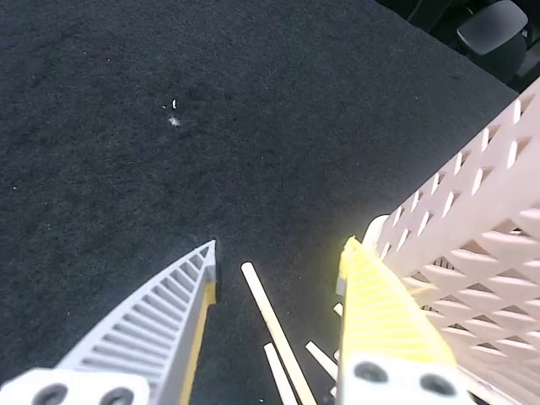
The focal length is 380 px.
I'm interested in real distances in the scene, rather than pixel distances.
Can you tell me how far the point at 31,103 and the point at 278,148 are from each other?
0.466 feet

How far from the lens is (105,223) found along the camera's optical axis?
188 millimetres

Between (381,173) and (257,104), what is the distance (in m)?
0.096

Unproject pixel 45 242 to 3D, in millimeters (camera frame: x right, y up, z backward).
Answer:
(-97, -20, -175)

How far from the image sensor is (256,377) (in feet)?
0.561

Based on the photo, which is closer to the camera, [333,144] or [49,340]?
[49,340]

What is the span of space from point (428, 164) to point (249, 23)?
0.174 m

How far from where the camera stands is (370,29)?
34.9cm

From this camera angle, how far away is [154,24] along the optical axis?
0.884 feet

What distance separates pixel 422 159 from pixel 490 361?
15.1cm

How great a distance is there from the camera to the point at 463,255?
0.134 metres

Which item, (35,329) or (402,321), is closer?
(402,321)

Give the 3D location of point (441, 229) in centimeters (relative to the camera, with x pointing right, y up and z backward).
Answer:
(6.8, -1.2, -14.4)

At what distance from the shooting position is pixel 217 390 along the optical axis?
0.164 m

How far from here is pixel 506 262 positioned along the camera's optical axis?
0.412ft

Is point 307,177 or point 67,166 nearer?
point 67,166

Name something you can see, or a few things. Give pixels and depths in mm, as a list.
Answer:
- basket wall (481, 245): 127 mm

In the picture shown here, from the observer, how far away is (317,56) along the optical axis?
0.305 meters
